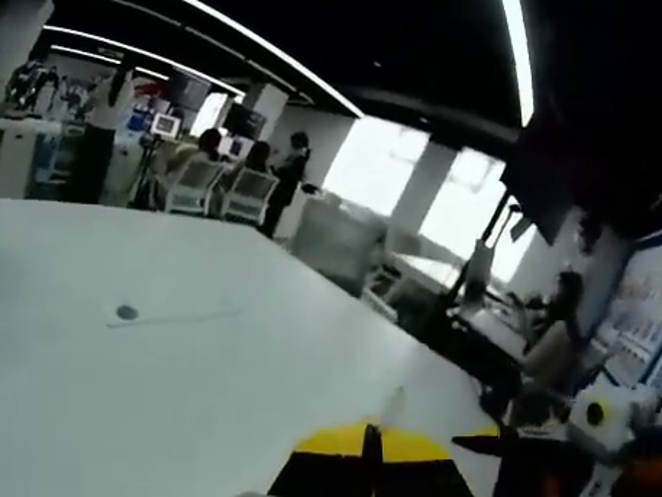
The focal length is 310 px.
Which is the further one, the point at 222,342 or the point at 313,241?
the point at 313,241

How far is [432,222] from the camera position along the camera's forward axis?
486.9 centimetres

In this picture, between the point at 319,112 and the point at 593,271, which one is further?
the point at 319,112

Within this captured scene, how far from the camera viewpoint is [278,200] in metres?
3.58

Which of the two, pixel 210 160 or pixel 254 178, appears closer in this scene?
pixel 210 160

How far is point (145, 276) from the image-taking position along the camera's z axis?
1.816 ft

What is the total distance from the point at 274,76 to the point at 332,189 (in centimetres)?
262.8

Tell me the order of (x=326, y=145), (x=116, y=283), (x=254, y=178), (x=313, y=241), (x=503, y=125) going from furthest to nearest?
(x=326, y=145) > (x=503, y=125) > (x=254, y=178) > (x=313, y=241) > (x=116, y=283)

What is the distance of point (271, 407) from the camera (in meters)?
0.38

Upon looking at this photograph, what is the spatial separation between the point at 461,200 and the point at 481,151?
94.9 cm

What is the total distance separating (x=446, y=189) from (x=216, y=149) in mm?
3743

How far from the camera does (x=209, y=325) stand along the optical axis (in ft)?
1.66

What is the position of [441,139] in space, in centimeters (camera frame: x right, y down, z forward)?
(186.1, -195.2, 491.8)

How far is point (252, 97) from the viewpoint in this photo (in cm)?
580.5

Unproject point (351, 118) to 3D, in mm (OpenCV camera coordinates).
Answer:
(340, -2662, 5862)

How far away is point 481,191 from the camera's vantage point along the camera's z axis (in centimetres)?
448.0

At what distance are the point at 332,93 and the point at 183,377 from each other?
206.22 inches

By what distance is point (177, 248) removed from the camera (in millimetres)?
749

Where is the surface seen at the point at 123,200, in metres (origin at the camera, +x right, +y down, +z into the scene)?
(-2.085, -0.526, 2.536)

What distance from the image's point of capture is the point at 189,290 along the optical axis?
23.11 inches

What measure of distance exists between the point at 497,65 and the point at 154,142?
3726 mm

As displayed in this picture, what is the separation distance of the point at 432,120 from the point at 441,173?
3.026 feet

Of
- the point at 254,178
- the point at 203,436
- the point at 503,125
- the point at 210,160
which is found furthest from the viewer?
the point at 503,125
